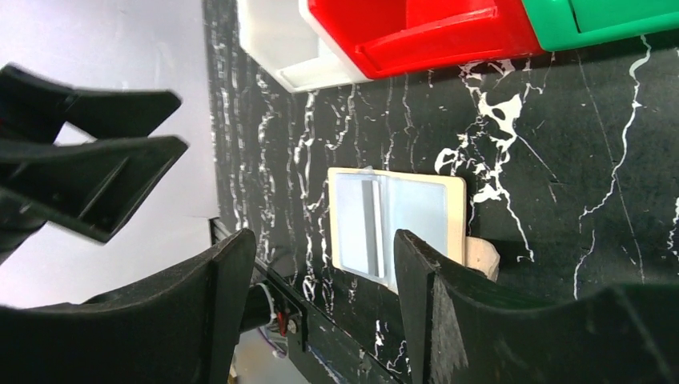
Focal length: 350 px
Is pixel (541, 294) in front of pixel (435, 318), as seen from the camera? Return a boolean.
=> False
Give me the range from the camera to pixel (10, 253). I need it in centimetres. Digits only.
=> 25.4
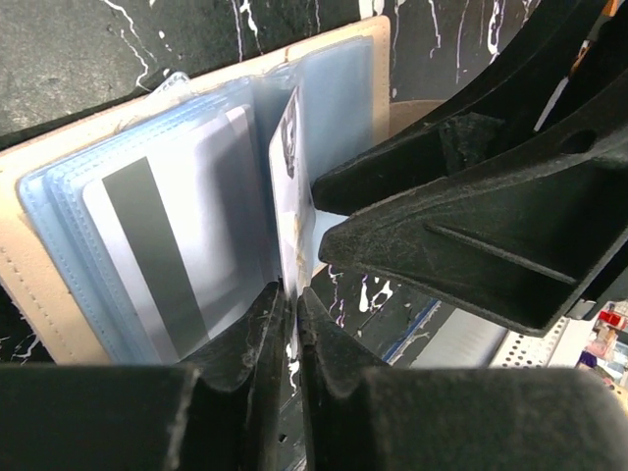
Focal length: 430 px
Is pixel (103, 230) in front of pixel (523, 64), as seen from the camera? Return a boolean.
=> True
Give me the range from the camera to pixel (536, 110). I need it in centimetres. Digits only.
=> 16.0
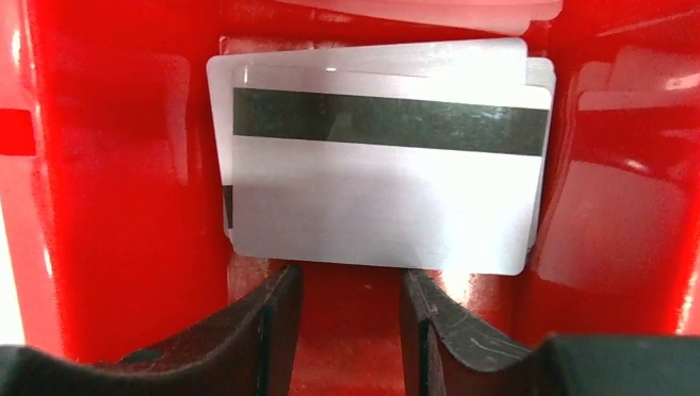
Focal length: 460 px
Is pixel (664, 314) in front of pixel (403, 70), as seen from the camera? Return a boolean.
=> True
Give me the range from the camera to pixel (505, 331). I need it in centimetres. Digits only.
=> 15.5
